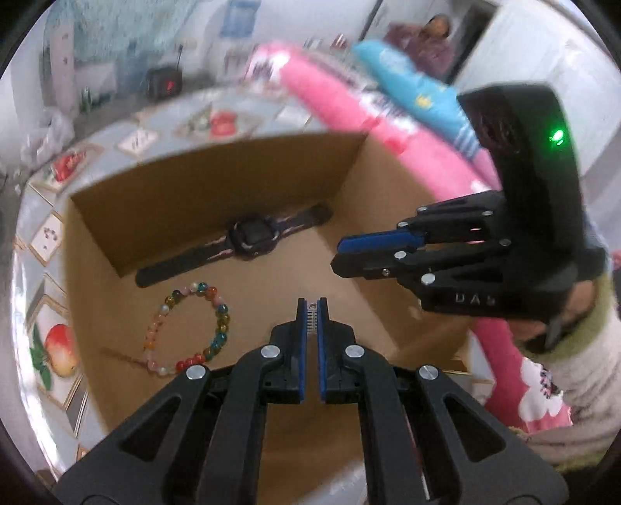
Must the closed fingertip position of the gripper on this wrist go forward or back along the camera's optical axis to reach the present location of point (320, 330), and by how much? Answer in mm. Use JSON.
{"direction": "back", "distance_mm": 36}

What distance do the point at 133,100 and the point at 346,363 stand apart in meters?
1.923

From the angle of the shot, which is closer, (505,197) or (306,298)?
(505,197)

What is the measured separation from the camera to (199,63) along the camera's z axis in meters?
1.332

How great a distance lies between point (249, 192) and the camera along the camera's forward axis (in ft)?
0.732

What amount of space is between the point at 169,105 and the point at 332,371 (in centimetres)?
52.1

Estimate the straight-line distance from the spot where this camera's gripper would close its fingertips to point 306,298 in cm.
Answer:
11.1

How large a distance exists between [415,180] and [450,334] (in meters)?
0.153

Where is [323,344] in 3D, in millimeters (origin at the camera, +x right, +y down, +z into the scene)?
(4, 36, 85)

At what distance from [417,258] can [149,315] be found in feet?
0.731

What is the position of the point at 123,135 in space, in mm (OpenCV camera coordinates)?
(-325, -194, 279)

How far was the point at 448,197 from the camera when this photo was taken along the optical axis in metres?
0.382

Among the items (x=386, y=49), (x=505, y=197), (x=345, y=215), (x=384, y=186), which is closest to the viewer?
(x=505, y=197)

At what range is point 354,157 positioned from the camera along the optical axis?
272 mm

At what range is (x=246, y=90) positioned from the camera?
1.476ft

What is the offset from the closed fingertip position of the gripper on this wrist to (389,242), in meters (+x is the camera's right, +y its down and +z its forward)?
(0.050, -0.038, 0.018)

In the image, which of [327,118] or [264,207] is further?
[327,118]

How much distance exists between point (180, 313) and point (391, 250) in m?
0.186

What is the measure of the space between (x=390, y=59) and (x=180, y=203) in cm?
78.7

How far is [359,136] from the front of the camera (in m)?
0.242

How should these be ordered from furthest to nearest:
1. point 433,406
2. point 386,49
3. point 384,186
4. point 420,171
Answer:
point 386,49 → point 420,171 → point 384,186 → point 433,406

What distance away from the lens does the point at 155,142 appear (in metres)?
0.292

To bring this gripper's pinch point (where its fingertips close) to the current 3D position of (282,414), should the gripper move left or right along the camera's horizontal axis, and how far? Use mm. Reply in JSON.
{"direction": "left", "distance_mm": 26}

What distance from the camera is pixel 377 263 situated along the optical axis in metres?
0.139

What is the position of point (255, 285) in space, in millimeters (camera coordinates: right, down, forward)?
(-57, 37, 230)

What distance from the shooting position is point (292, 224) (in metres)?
0.277
